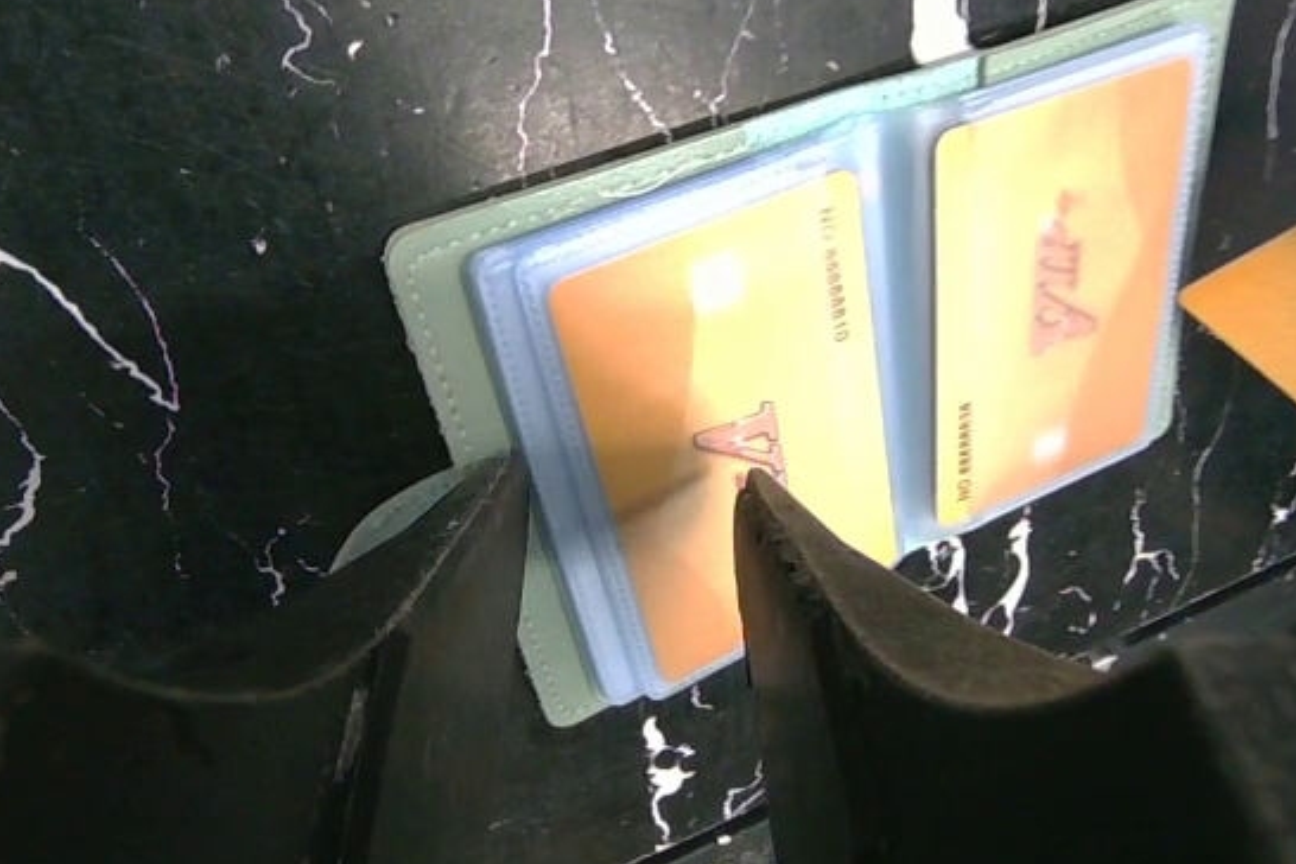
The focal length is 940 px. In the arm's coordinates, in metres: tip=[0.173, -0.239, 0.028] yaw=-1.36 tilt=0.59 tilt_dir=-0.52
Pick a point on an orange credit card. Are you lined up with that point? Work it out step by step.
Orange credit card: at (715, 347)
Where the gripper would land: (616, 472)
Offset right in the image ≈ 0.017 m
Offset up in the image ≈ 0.019 m
Image right, in the arm's axes = (cos(yaw), sin(yaw)) = (cos(-1.36), sin(-1.36)) = (0.209, -0.978)
Image up, in the arm's axes = (-sin(yaw), cos(yaw)) = (0.978, 0.209)
Move = offset right · image right + offset up · image up = 0.017 · (0.209, -0.978) + 0.019 · (0.978, 0.209) = (0.022, -0.013) m
Goal = tip + move = (0.173, -0.239) + (0.022, -0.013) = (0.195, -0.252) m
Length of the move = √(0.022² + (-0.013)²) = 0.026 m
Lined up (within 0.02 m)? 0.026 ≥ 0.02, so no
